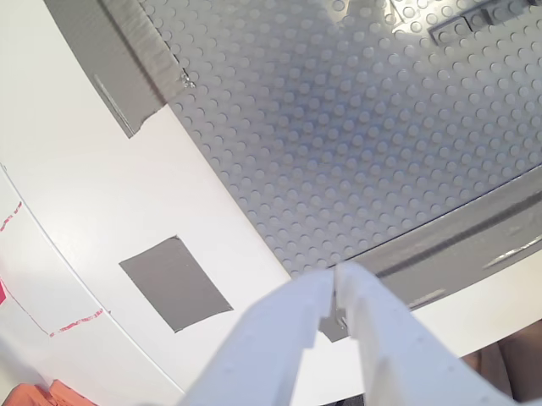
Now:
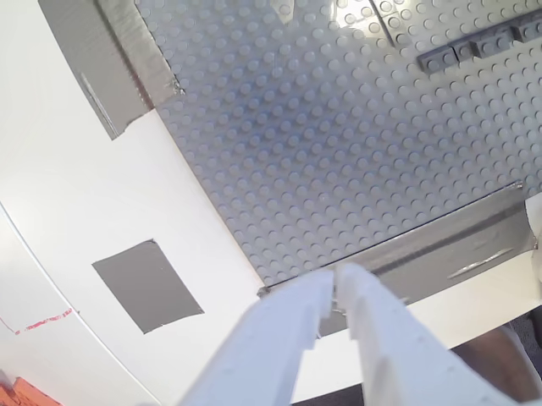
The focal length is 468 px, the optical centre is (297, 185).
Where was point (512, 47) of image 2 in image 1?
[529, 13]
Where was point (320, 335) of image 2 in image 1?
hidden
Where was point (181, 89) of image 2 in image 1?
[191, 82]
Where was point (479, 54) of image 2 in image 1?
[491, 21]
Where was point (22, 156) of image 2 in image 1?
[45, 160]
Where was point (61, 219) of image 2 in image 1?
[86, 220]
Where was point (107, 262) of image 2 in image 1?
[134, 261]
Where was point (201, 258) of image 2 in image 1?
[227, 253]
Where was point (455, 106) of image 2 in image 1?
[475, 81]
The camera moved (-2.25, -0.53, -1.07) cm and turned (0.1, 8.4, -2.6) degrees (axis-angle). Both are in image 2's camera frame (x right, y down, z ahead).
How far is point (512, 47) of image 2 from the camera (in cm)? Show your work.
Match in image 1: (529, 13)
Lens distortion: too large to triangulate
Estimated depth ≈ 19.4 cm
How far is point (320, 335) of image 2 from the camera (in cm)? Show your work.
Match in image 1: hidden, so can't triangulate
Estimated depth ≈ 27.0 cm
